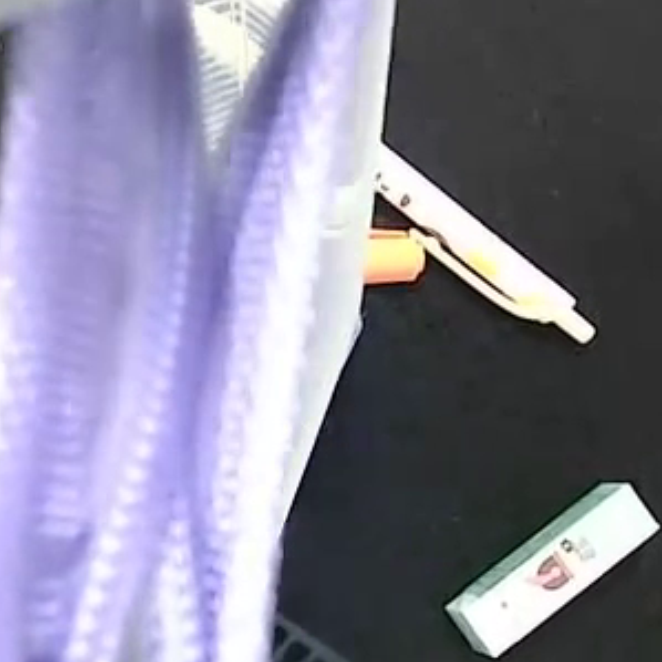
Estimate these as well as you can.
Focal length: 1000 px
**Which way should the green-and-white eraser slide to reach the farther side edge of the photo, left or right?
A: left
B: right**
A: left

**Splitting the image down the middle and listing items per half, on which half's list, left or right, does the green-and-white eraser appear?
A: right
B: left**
A: right

